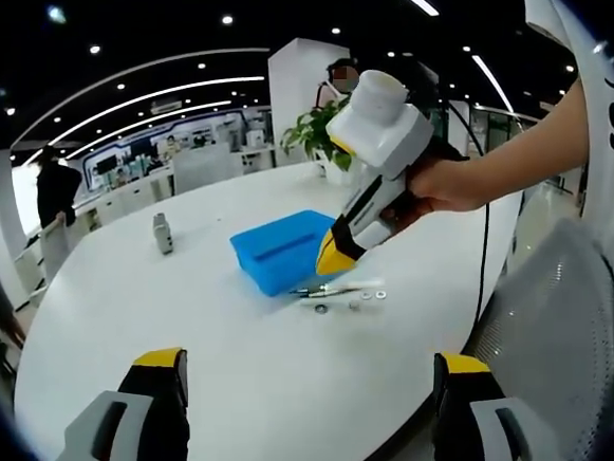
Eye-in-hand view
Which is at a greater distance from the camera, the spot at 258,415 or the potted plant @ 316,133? The potted plant @ 316,133.
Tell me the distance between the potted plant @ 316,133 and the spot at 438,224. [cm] 48.2 centimeters.
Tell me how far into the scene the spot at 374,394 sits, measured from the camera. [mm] 159 millimeters.
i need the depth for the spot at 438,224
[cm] 46.0 centimeters.
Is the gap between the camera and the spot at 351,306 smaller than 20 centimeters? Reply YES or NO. NO.
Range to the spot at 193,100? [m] 4.161 meters.
